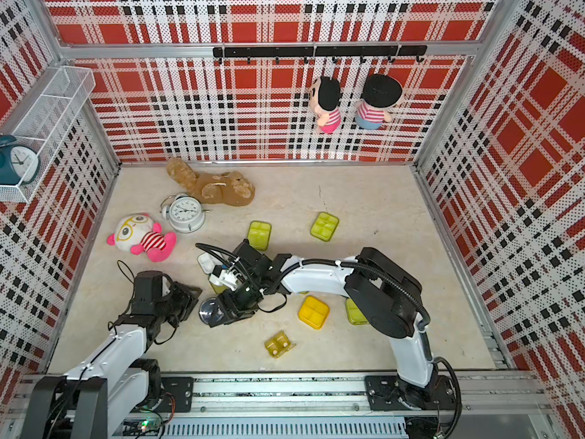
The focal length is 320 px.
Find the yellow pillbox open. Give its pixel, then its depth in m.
(313, 313), 0.865 m
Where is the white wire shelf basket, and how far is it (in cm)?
(23, 164), 66.3 cm
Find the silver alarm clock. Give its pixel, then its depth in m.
(184, 213), 1.045 m
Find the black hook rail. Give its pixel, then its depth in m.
(418, 50), 0.902 m
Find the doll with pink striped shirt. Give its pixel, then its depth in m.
(325, 99), 0.973 m
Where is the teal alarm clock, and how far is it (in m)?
(5, 162), 0.623 m
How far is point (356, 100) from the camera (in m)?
1.084
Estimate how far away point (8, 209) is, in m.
0.742
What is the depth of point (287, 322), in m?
0.860
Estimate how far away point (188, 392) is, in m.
0.750
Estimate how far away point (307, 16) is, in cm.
86.1
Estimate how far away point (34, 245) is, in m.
0.829
